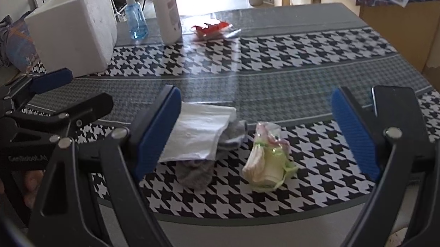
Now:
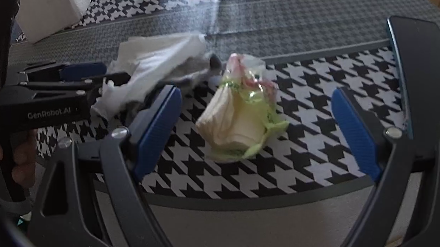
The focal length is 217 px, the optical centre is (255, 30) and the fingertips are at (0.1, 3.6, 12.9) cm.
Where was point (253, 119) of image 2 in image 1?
[276, 165]
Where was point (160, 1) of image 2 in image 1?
[184, 64]
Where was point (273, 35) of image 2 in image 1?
[284, 104]
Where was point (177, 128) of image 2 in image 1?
[217, 172]
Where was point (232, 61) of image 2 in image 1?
[260, 128]
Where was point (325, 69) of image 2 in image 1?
[322, 130]
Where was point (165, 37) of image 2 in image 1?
[203, 105]
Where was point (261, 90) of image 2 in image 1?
[281, 147]
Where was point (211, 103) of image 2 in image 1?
[250, 157]
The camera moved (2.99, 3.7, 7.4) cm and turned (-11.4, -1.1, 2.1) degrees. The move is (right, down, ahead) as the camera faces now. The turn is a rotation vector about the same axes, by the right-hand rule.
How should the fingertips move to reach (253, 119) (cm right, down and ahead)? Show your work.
In image 1: (276, 165)
Lens distortion: too large to triangulate
Depth by eye: about 12.8 cm
Right of the camera: about -0.2 cm
Down from the camera: about 5.6 cm
From the fingertips = (right, down, depth) - fingertips = (-0.2, 5.6, 12.8) - (0.1, 3.6, 12.9) = (-0.3, 2.0, -0.1) cm
Would the fingertips close on that exact spot? no
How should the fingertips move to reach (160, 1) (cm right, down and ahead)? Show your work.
In image 1: (184, 64)
Lens distortion: too large to triangulate
Depth by eye: about 32.1 cm
Right of the camera: about -15.3 cm
Down from the camera: about -4.6 cm
From the fingertips = (right, down, depth) - fingertips = (-15.3, -4.6, 32.1) - (0.1, 3.6, 12.9) = (-15.4, -8.2, 19.2) cm
Would the fingertips close on that exact spot? no
